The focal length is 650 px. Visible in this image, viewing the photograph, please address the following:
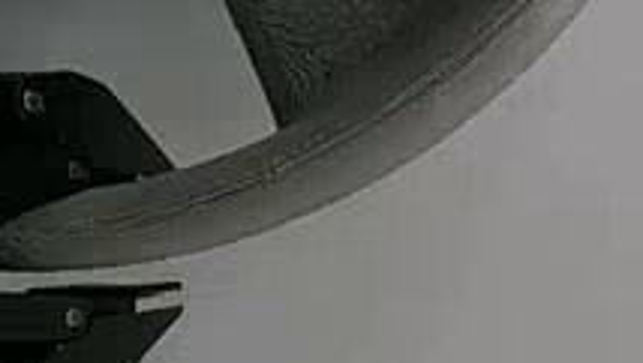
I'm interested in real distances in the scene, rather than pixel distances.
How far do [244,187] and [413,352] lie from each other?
0.12 meters

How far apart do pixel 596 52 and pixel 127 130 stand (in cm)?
14.6

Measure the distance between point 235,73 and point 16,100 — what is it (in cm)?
11.3

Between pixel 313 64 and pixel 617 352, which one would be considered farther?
pixel 617 352

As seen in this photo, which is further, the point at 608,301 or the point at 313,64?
the point at 608,301

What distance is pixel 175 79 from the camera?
23.1 cm

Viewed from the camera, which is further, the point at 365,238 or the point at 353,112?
the point at 365,238

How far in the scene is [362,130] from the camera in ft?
0.35

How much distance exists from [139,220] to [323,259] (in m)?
0.11

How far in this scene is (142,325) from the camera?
13.3 cm

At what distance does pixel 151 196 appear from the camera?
0.12 m

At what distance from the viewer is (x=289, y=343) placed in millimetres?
219

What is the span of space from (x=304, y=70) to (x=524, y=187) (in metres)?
0.10

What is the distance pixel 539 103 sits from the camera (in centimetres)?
20.6

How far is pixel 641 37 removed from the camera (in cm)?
20.0

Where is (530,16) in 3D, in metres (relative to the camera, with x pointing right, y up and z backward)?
(0.033, 0.027, -0.102)

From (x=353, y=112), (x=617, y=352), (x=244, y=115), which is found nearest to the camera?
(x=353, y=112)

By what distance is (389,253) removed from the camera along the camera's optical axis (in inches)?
8.41

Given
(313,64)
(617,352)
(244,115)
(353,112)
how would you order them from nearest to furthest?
(353,112)
(313,64)
(617,352)
(244,115)

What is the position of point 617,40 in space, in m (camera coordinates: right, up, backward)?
(0.095, 0.046, -0.201)

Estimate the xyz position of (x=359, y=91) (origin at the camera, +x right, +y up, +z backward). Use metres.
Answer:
(0.007, 0.015, -0.112)

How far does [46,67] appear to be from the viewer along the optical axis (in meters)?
0.24
